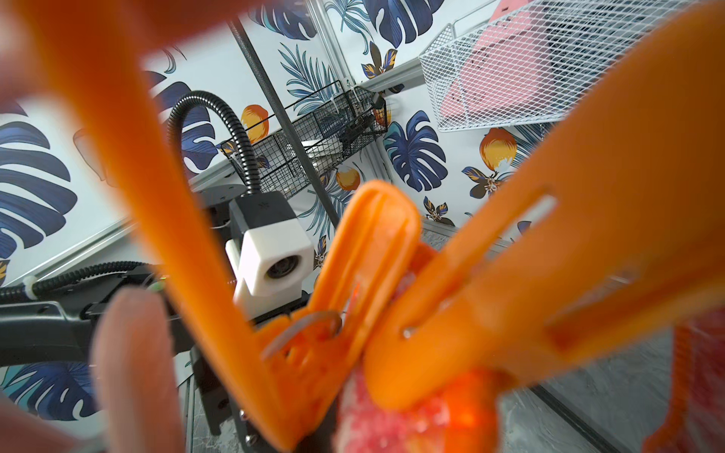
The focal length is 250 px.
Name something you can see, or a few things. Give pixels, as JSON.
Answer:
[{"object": "orange peg", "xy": [365, 254]}]

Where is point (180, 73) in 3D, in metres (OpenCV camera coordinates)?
(-0.356, -0.288, 0.528)

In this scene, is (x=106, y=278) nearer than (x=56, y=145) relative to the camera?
Yes

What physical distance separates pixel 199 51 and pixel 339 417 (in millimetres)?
685

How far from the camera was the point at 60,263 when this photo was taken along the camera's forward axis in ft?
1.581

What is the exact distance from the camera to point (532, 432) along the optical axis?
312 millimetres

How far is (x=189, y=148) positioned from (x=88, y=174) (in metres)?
0.178

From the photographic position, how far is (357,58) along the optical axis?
628 mm

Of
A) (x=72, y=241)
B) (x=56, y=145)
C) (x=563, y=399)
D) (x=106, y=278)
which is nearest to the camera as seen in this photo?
(x=106, y=278)

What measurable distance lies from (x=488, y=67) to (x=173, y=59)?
0.589m

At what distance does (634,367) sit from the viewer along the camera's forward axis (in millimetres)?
319

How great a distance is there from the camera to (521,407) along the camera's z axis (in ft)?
1.098

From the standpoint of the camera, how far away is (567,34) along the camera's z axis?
252 mm

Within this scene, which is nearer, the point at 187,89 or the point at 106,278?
the point at 106,278

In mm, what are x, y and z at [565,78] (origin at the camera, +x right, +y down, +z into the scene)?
(213, -133, 252)

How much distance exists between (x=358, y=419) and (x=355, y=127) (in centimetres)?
60.7

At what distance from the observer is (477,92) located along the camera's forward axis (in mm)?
317

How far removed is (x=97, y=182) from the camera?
494mm
